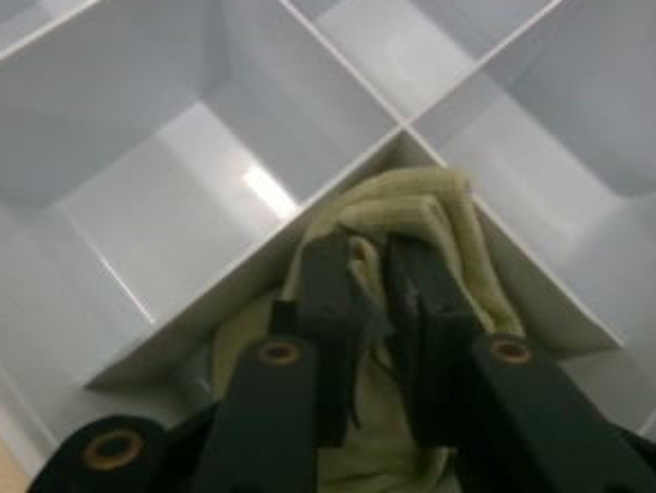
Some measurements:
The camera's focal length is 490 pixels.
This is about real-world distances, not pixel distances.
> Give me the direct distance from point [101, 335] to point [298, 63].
3.5 in.
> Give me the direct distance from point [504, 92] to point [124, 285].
5.4 in.
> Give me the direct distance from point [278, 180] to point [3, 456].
4.2 in.
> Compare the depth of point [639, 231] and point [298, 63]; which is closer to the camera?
Point [298, 63].
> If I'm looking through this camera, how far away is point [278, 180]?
5.9 in.
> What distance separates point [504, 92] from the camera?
6.5 in.
